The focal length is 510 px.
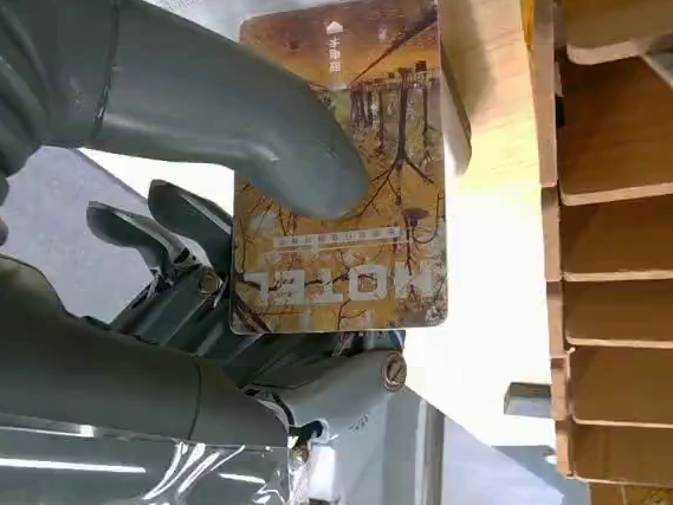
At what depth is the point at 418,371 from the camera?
0.448 metres

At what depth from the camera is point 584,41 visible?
0.097 meters

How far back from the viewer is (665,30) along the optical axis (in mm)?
91

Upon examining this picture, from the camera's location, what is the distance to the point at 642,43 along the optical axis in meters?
0.093

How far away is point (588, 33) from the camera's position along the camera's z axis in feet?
0.321
